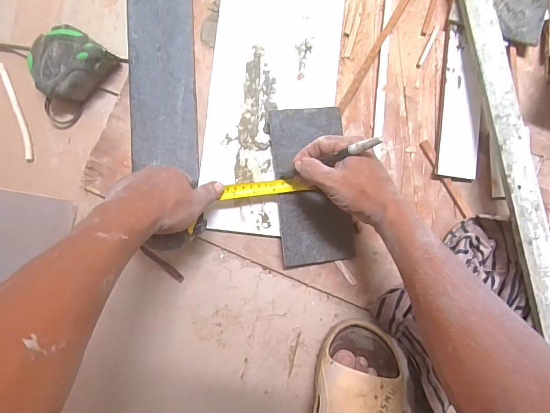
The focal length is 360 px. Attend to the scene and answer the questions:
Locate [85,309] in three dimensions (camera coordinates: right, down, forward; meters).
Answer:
(-0.128, 0.070, 0.252)

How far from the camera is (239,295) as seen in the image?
19.21 inches

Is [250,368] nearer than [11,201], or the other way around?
[11,201]

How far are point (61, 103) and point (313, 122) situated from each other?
0.340 m

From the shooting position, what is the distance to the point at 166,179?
37.9cm

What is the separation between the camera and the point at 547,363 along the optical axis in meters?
0.243

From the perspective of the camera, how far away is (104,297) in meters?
0.275

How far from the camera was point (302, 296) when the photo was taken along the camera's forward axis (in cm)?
48.8

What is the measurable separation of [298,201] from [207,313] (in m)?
0.194

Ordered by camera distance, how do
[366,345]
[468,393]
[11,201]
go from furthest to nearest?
[366,345] > [11,201] > [468,393]

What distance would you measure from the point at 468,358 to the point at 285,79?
0.386 metres

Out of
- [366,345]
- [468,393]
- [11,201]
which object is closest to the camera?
[468,393]

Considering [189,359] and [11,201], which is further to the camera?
[189,359]

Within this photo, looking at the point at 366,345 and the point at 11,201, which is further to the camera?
the point at 366,345

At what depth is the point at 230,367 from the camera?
1.578 feet

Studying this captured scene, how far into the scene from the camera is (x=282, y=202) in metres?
0.464

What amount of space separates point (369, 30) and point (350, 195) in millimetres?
271

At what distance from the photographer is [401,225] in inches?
13.38

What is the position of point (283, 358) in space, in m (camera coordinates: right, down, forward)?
(0.013, 0.204, 0.481)

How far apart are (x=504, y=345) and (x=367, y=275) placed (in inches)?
8.96

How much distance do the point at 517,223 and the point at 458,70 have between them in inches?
8.52

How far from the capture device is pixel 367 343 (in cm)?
45.7

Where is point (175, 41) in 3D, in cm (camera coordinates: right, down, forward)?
(-13.3, -22.3, 49.2)
